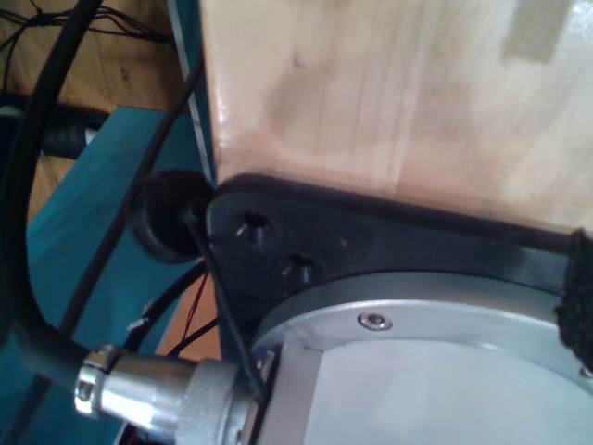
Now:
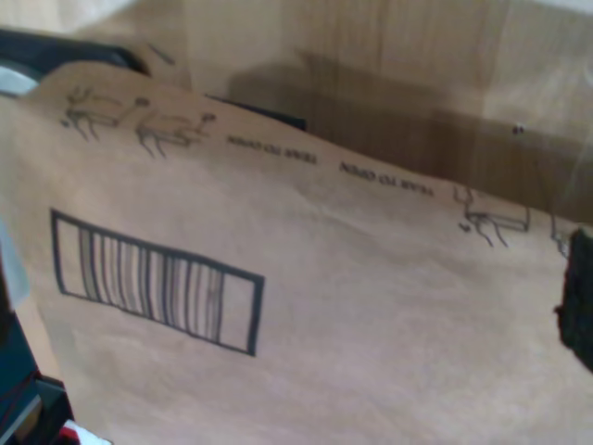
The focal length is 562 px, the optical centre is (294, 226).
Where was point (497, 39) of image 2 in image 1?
out of view
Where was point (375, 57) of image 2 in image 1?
out of view
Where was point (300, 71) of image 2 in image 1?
out of view
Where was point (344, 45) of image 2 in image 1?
out of view
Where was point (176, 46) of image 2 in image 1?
out of view
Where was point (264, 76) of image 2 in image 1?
out of view
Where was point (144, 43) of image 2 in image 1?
out of view
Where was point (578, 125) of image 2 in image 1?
out of view
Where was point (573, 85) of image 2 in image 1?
out of view
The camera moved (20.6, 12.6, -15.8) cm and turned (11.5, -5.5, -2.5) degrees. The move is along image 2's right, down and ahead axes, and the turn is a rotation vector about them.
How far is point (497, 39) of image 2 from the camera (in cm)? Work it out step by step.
In image 1: out of view, so can't triangulate
Depth by eye ≈ 20.9 cm
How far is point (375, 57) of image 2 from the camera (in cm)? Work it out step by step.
In image 1: out of view, so can't triangulate
Depth by eye ≈ 22.8 cm
